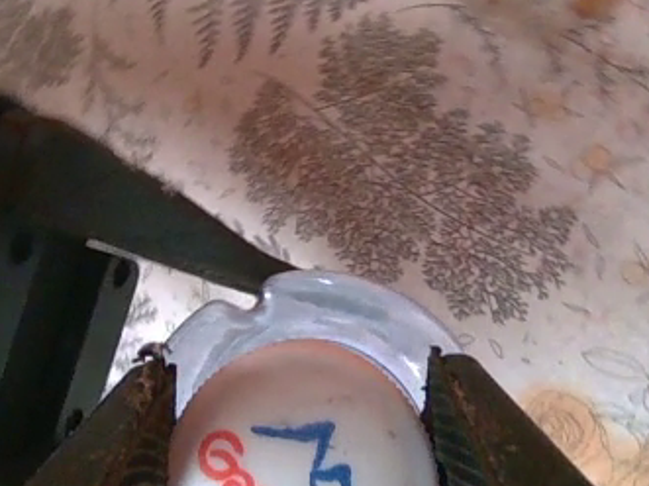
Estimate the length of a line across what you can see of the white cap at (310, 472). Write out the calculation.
Actual size ≈ 2.9 cm
Opposite edges: (169, 472), (434, 472)
Size in pixels = 434 - 169 = 265 px
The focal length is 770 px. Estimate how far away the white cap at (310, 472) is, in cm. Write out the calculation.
Depth = focal length * actual size / size in pixels = 770 * 2.9 / 265 = 8.4 cm
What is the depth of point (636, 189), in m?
0.276
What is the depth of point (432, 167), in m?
0.309
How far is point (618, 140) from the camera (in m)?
0.283
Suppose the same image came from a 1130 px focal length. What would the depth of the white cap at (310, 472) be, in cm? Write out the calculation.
Depth = focal length * actual size / size in pixels = 1130 * 2.9 / 265 = 12.4 cm
